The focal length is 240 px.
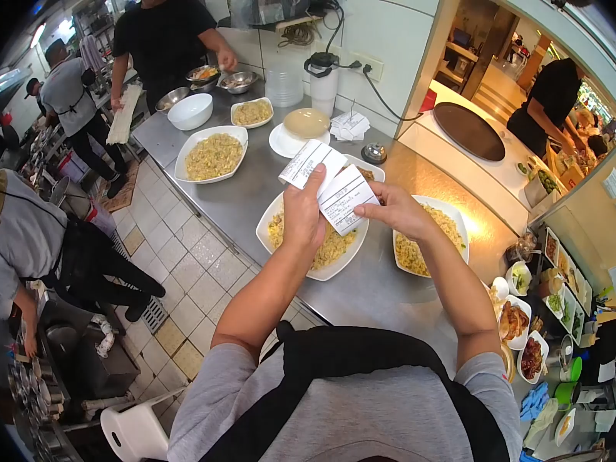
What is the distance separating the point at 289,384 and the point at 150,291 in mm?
1630

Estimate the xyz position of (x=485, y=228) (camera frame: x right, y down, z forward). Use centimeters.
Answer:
(58.5, -1.6, 61.9)

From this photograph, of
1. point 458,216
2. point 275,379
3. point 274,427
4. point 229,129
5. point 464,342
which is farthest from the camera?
point 229,129

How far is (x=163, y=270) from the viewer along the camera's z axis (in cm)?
143.4

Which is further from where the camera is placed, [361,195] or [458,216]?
[458,216]

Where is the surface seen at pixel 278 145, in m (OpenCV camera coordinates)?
(-0.094, -0.270, 0.712)

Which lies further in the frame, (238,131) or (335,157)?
(238,131)

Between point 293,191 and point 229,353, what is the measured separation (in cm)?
23.6

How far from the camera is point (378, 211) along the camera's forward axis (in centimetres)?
31.9

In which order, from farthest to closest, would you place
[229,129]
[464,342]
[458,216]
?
1. [229,129]
2. [458,216]
3. [464,342]

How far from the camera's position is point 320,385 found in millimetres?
195

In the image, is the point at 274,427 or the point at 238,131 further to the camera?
the point at 238,131

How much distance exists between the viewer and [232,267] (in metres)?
1.440

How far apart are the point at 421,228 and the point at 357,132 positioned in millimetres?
526

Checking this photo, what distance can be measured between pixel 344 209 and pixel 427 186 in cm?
46.6

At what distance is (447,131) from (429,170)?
0.332 metres

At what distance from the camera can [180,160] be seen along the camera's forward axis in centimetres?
64.0

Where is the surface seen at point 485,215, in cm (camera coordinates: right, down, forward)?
(58.8, -6.1, 62.3)

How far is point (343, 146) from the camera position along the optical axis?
743 mm

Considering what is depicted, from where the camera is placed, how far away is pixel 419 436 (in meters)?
0.132

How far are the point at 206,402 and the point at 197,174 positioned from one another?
1.966 ft

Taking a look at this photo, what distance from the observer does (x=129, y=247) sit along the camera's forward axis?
153.0 centimetres

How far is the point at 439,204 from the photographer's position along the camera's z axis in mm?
580
